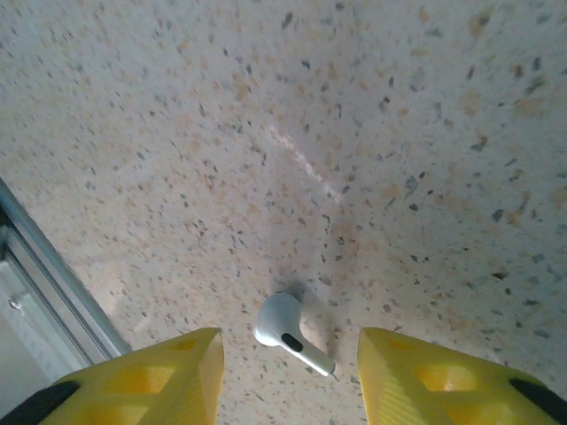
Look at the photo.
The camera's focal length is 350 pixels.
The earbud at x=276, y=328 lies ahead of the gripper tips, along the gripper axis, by 0.6 inches.
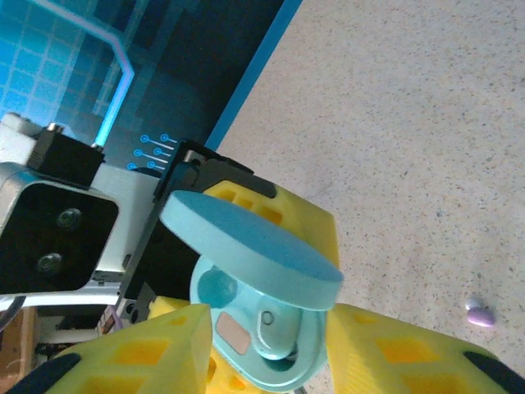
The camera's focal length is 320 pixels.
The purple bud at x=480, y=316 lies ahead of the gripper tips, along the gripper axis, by 5.8 inches.
